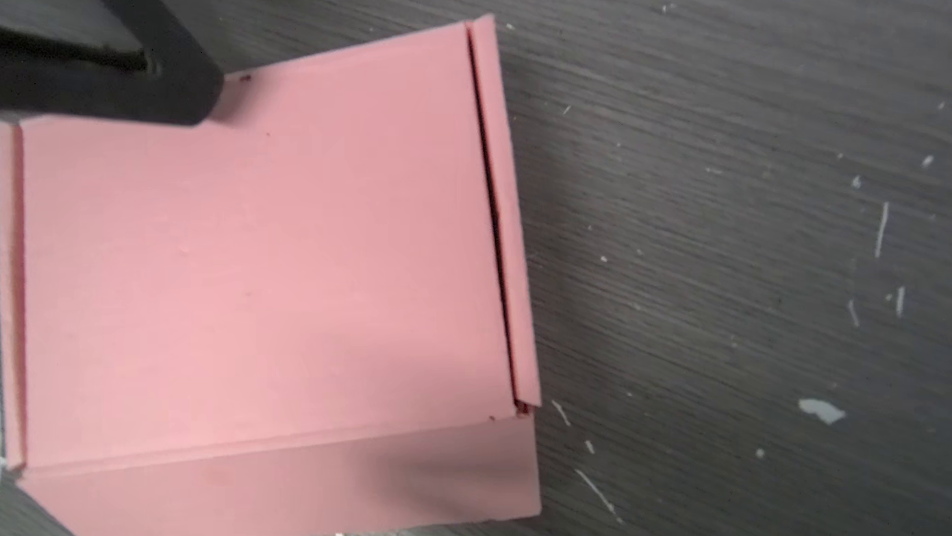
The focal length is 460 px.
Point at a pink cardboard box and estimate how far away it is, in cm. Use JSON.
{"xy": [268, 338], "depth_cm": 12.1}
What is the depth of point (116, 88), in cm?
10.2
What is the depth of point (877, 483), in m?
0.14
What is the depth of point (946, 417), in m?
0.14
